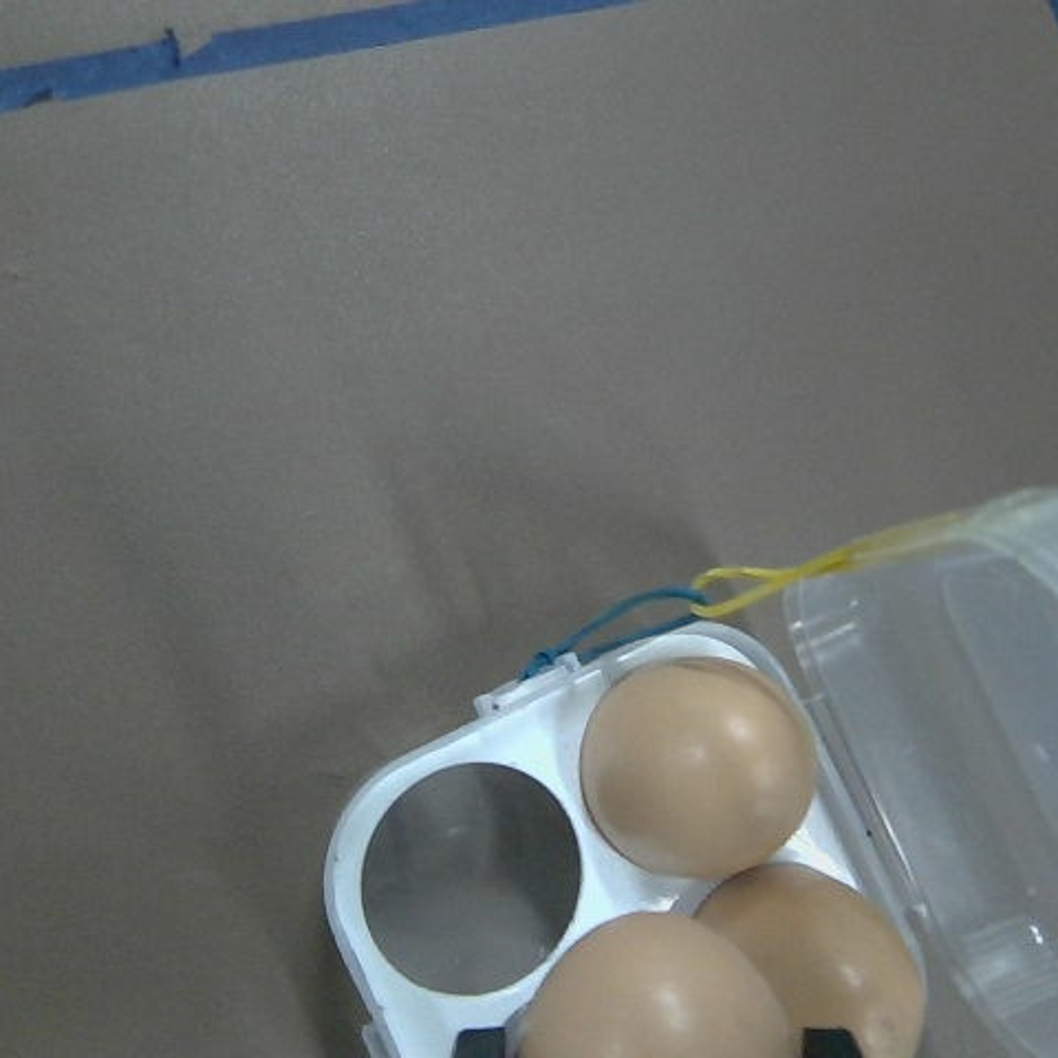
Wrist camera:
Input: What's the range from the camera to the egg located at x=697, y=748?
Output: Approximately 18.5 cm.
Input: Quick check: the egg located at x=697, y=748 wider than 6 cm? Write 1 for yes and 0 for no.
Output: 0
